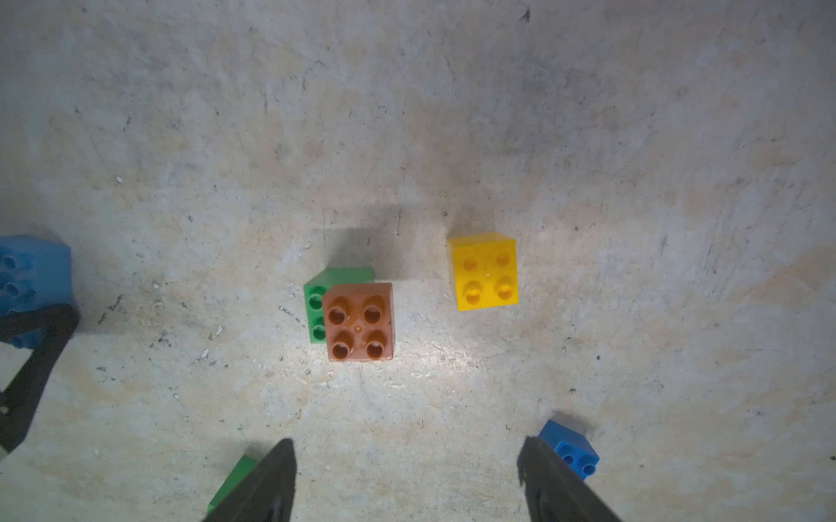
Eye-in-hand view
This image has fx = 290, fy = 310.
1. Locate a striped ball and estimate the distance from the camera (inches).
I don't see a striped ball.
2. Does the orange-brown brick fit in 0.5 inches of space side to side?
nope
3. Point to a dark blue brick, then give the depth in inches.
[571, 449], 8 inches
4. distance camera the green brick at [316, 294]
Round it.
6 inches
